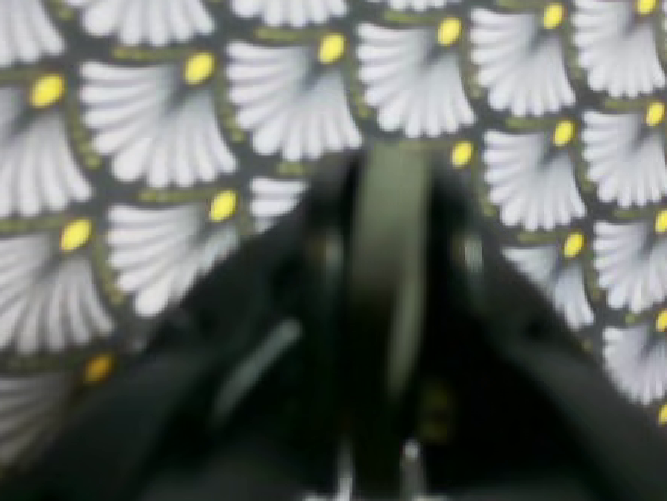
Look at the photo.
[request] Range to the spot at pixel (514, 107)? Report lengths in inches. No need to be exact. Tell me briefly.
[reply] Estimated at 7 inches.
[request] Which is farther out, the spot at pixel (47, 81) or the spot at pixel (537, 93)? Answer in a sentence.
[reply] It would be the spot at pixel (537, 93).
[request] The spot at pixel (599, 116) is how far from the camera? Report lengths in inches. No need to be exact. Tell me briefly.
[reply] Somewhere near 8 inches.
